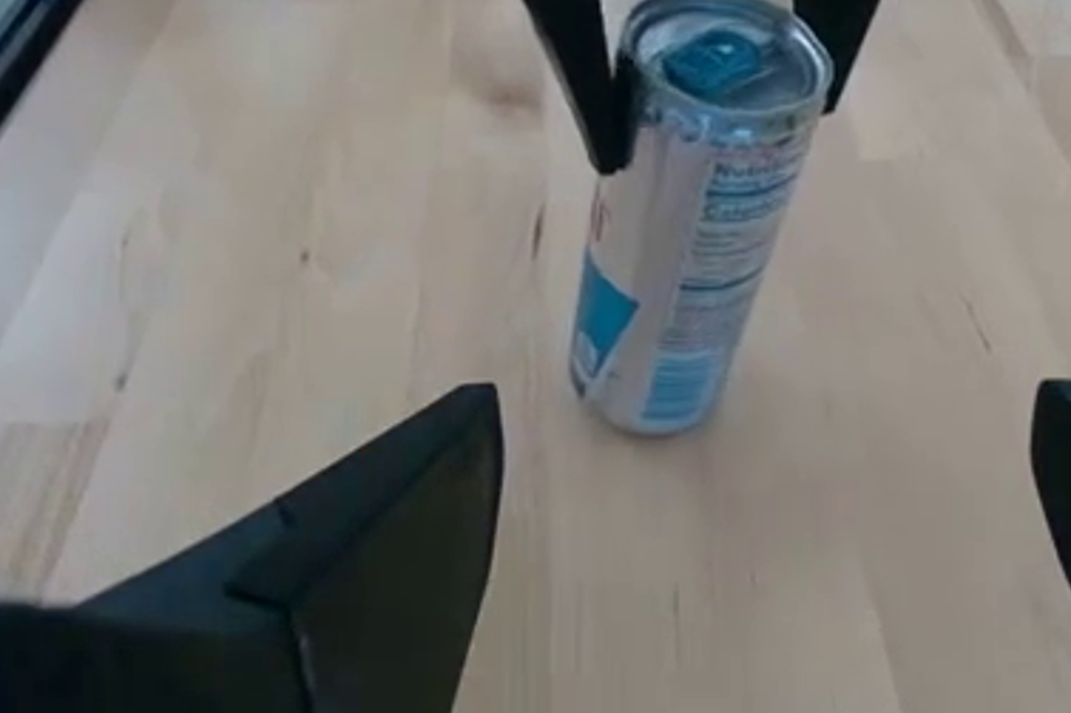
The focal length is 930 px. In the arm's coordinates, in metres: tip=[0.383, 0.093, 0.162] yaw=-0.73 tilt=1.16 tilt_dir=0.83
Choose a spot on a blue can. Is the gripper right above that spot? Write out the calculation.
Blue can: at (686, 217)
Spot straight below the gripper: below the image
Error right in the image ≈ -0.005 m
Error up in the image ≈ 0.112 m
Image right, in the arm's axes = (cos(yaw), sin(yaw)) = (cos(-0.73), sin(-0.73)) = (0.745, -0.667)
Image up, in the arm's axes = (-sin(yaw), cos(yaw)) = (0.667, 0.745)
Move = error right × image right + error up × image up = -0.005 × (0.745, -0.667) + 0.112 × (0.667, 0.745) = (0.071, 0.087) m
Target = tip + move = (0.383, 0.093) + (0.071, 0.087) = (0.454, 0.180) m
Length of the move = √(0.071² + 0.087²) = 0.112 m
Lined up (within 0.02 m)? 0.112 ≥ 0.02, so no
